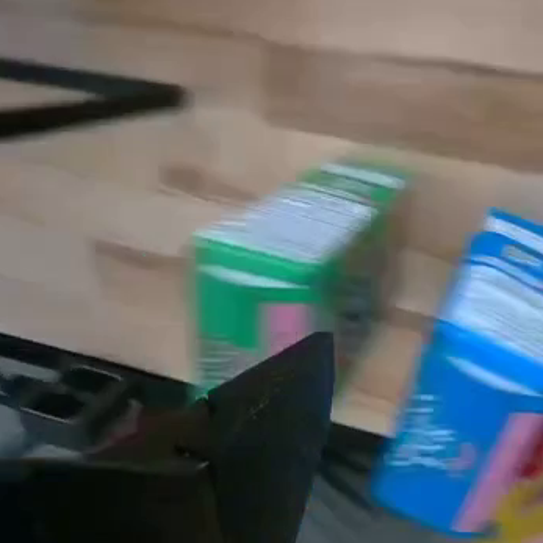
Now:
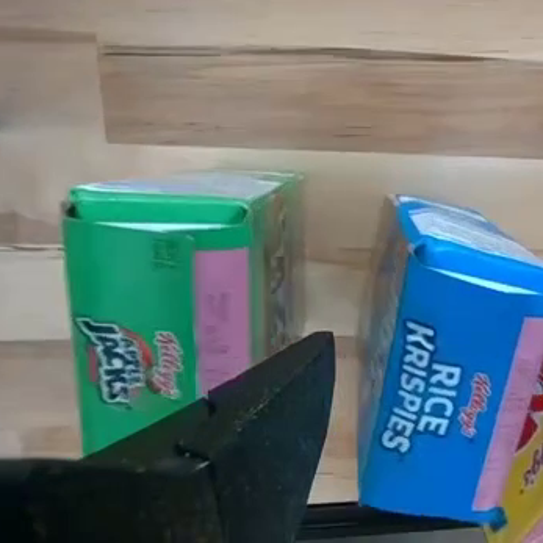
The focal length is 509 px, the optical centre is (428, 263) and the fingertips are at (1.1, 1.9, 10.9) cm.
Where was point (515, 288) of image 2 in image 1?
[513, 385]
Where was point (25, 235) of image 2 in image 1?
[204, 188]
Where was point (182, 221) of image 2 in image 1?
[268, 272]
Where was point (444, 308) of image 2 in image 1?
[446, 388]
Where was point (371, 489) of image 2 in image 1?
[376, 486]
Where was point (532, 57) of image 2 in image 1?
out of view
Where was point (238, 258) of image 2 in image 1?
[304, 305]
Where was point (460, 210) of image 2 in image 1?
out of view
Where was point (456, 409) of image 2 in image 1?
[446, 458]
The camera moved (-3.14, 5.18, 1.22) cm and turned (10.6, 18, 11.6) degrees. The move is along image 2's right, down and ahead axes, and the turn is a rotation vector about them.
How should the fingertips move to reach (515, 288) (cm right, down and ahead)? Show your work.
Same point in image 1: (513, 385)
Lens distortion: small
Corrected for the turn = (513, 385) rotated by (-10.6, -18, -11.6) degrees = (387, 484)
Disparity in y = 484 − 288 = 196 px
Pixels from centre = 484 − 263 = 221 px
Depth = (focal length × move down − pixels from centre × move ahead) ÷ disparity = (509 × 5.18 − 221 × 1.22) ÷ 196 = (2636.62 − 269.62) ÷ 196 = 2367 ÷ 196 = 12.1 cm
Right of the camera = (x − centre x) × depth ÷ focal length = (515 − 428) × 12.1 ÷ 509 = 2.1 cm
Down from the camera = (y − centre y) × depth ÷ focal length = (288 − 263) × 12.1 ÷ 509 = 0.6 cm
Offset = (right, down, depth) − fingertips = (2.1, 0.6, 12.1) − (1.1, 1.9, 10.9) = (1.0, -1.3, 1.2) cm
Would the fingertips close on that exact spot? no
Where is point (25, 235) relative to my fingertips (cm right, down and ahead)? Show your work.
Same point in image 1: (204, 188)
Lens distortion: small
Corrected for the turn = (204, 188) rotated by (-10.6, -18, -11.6) degrees = (-28, 352)
Disparity in y = 352 − 235 = 117 px
Pixels from centre = 352 − 263 = 89 px
Depth = (focal length × move down − pixels from centre × move ahead) ÷ disparity = (509 × 5.18 − 89 × 1.22) ÷ 117 = (2636.62 − 108.58) ÷ 117 = 2528.04 ÷ 117 = 21.6 cm
Right of the camera ≈ -17.4 cm
Down from the camera ≈ -1.2 cm
Offset = (right, down, depth) − fingertips = (-17.4, -1.2, 21.6) − (1.1, 1.9, 10.9) = (-18.5, -3.1, 10.7) cm
Would the fingertips close on that exact spot? no
